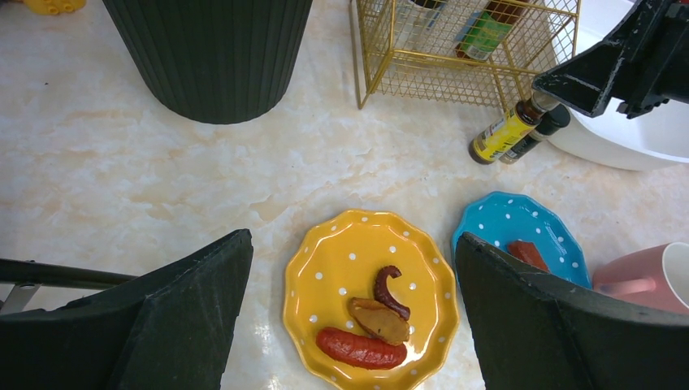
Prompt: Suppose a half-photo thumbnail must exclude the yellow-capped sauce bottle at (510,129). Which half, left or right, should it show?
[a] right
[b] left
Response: b

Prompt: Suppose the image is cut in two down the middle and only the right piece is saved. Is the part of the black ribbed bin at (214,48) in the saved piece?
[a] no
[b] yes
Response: a

